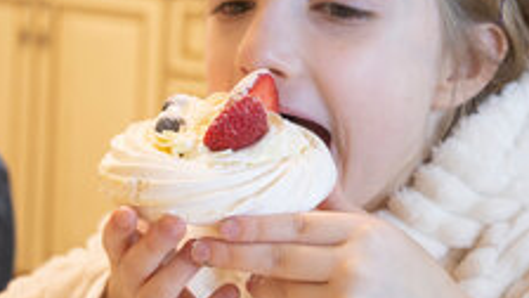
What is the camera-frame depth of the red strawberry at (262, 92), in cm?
80.3
